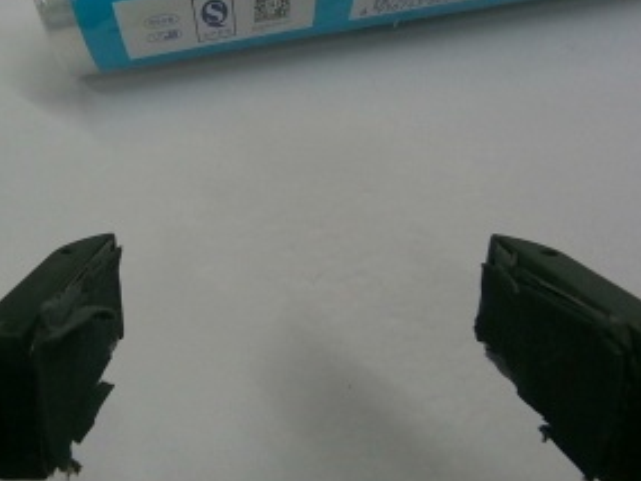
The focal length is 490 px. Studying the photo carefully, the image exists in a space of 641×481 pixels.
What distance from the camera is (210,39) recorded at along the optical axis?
188mm

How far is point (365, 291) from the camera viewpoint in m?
0.159

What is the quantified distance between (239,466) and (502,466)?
0.070 m

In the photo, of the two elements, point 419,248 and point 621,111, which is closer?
point 419,248

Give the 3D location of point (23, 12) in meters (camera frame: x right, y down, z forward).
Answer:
(-0.143, -0.111, 0.218)

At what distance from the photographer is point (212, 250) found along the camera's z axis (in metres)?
0.162

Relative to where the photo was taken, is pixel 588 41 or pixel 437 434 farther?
pixel 588 41

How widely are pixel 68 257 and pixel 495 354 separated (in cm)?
7.9

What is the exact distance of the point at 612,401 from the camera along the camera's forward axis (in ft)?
0.229

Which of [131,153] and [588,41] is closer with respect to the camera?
[131,153]

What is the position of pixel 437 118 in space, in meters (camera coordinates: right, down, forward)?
(0.046, -0.049, 0.201)

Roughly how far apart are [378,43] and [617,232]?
12.0 centimetres

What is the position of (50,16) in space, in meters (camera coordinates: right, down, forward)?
(-0.096, -0.080, 0.162)

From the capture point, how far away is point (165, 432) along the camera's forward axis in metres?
0.131

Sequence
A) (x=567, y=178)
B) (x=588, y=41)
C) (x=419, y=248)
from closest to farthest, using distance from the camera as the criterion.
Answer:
1. (x=419, y=248)
2. (x=567, y=178)
3. (x=588, y=41)

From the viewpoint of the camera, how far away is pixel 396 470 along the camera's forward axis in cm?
13.4

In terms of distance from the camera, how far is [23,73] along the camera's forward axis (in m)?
0.197

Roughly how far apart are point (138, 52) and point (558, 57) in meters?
0.179

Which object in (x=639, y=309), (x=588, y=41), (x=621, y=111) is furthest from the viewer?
(x=588, y=41)

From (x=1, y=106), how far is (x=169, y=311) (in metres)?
0.121

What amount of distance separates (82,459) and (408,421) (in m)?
0.090

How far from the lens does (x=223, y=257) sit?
0.161m

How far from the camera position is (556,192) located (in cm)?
18.7
